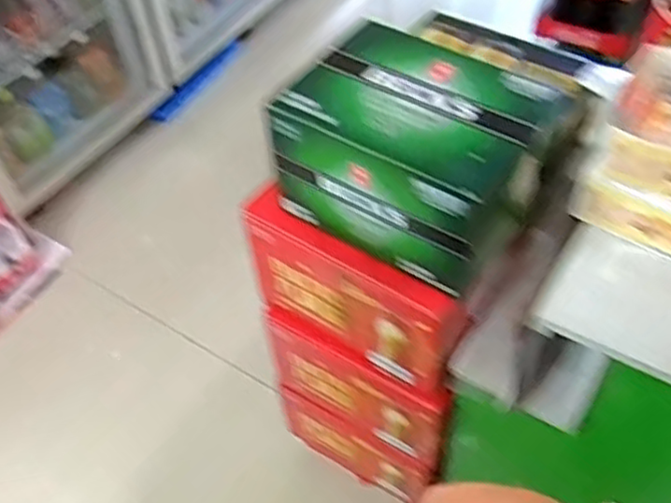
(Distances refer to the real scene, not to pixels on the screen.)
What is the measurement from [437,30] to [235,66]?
4.664 ft

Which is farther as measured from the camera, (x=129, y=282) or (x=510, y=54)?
(x=129, y=282)

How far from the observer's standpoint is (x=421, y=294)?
2.686 ft

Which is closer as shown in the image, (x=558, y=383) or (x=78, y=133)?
(x=558, y=383)

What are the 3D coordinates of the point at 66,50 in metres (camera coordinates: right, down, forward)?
(-0.745, -0.556, 1.922)

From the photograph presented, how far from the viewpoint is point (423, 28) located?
1054mm

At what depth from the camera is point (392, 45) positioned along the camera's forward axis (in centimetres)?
83.3

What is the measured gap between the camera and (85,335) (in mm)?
1749

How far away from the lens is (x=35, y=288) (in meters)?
1.786

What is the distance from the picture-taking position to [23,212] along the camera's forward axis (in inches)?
71.34

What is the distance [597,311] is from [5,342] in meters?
1.461

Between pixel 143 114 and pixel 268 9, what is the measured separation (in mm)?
645

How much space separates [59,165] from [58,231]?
18.2 centimetres

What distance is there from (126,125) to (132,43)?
9.32 inches

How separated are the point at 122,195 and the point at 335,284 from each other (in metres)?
1.334

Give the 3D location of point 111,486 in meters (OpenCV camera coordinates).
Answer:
(-0.464, 0.488, 1.438)

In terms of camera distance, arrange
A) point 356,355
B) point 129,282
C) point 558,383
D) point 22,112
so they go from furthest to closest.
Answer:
point 129,282, point 22,112, point 356,355, point 558,383

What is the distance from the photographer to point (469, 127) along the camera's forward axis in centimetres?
74.1

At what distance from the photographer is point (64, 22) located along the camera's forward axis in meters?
1.869

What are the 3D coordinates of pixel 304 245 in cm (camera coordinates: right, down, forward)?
(-4.0, -0.8, 88.3)

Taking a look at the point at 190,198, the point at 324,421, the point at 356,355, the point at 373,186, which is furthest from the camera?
the point at 190,198

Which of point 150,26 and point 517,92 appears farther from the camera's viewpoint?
point 150,26

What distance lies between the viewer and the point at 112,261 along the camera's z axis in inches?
77.44
